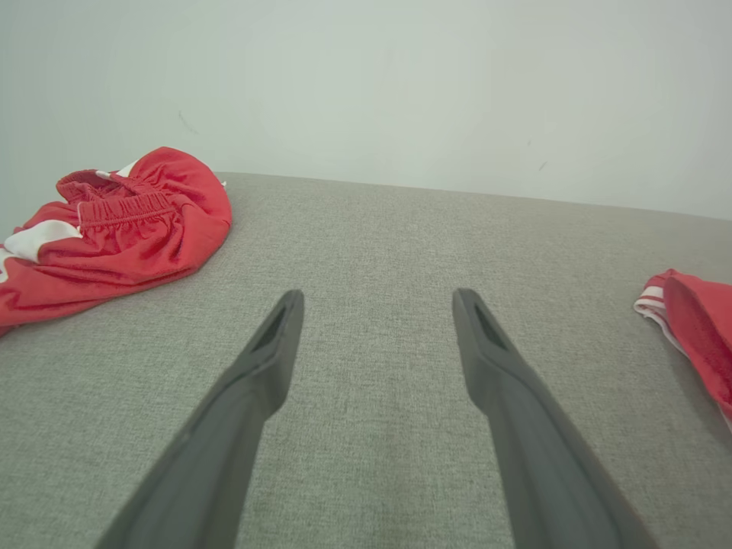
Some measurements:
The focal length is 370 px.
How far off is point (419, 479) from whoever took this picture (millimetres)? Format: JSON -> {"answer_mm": 170}
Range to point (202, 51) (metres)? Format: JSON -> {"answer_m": 0.556}
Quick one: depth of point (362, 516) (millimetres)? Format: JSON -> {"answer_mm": 159}
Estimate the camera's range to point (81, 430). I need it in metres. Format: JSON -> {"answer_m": 0.182}
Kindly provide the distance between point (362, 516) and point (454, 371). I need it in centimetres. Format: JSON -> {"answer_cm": 9.3}
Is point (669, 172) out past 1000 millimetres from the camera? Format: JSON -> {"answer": false}
